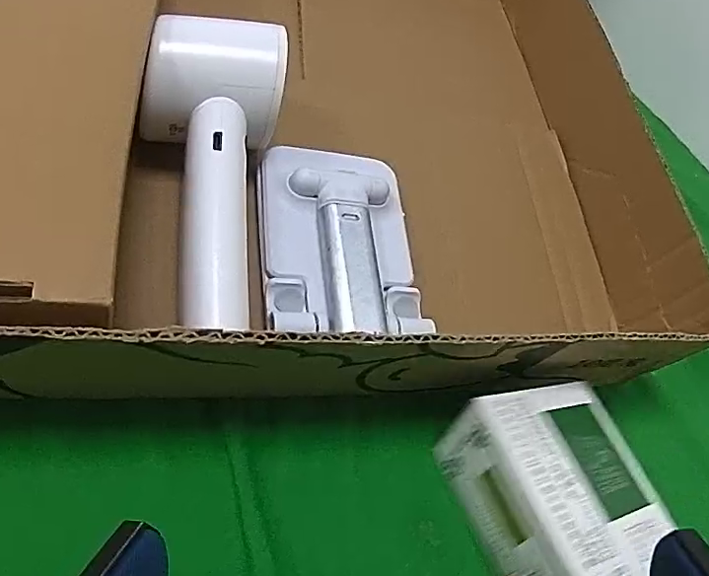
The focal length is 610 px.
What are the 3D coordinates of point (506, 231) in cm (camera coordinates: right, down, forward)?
(8.1, -3.1, 31.7)

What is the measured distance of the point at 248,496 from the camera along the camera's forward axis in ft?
0.66

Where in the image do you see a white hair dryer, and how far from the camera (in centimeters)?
(216, 135), 22.8 centimeters

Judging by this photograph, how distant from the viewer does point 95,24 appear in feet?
0.66

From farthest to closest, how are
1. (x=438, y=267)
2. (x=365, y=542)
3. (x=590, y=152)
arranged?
(x=590, y=152)
(x=438, y=267)
(x=365, y=542)

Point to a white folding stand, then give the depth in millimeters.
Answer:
(339, 244), 248 millimeters

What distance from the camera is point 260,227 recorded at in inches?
10.13

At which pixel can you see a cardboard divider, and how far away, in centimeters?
[29, 96], 17.4 centimeters

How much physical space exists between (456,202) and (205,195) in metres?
0.14

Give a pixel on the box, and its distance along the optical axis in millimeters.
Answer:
[601,184], 338 millimeters

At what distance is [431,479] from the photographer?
231 millimetres

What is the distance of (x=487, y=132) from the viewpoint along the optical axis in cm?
35.0

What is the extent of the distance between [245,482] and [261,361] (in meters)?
0.05

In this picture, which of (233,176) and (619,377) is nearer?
(233,176)

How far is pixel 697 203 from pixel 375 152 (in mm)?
463

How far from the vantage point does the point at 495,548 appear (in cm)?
21.1

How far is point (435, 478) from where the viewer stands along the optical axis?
23.1cm

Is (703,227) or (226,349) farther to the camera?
(703,227)

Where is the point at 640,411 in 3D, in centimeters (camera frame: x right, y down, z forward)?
(15.8, 6.6, 30.3)

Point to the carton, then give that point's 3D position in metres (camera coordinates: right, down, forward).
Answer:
(581, 559), at (0.079, 0.095, 0.187)

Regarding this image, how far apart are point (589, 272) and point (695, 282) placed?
6.7 cm

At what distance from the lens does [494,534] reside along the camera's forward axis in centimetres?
21.2
